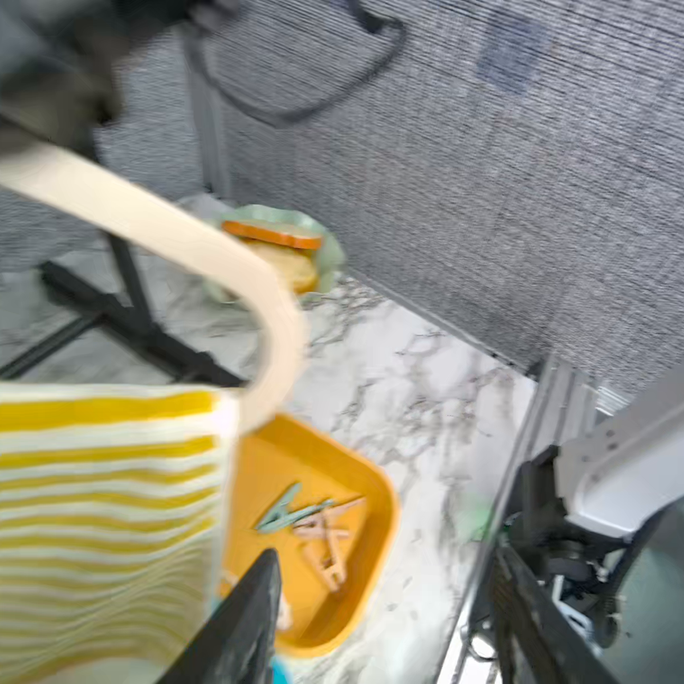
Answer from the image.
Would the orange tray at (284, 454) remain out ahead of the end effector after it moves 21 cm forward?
Yes.

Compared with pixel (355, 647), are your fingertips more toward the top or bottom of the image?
Top.

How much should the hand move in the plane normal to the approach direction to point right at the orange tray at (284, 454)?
Left by 10.6 cm, then down by 20.8 cm.

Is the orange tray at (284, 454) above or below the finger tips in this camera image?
Above.

